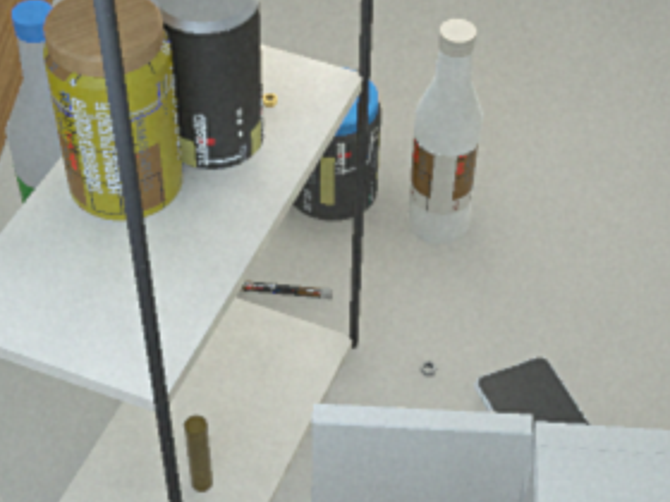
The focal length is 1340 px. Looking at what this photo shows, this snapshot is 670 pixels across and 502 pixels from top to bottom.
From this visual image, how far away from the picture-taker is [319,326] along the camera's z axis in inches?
46.56

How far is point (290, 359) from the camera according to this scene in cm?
115.8

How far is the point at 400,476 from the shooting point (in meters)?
0.799

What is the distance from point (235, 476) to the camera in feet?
3.537

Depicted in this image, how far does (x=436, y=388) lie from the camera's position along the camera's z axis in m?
1.153

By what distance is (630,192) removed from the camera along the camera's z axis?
1315mm

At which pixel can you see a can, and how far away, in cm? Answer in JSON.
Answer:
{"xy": [214, 63], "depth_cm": 81.3}

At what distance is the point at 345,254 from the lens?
1.255 m

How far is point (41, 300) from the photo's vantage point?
80.9 centimetres
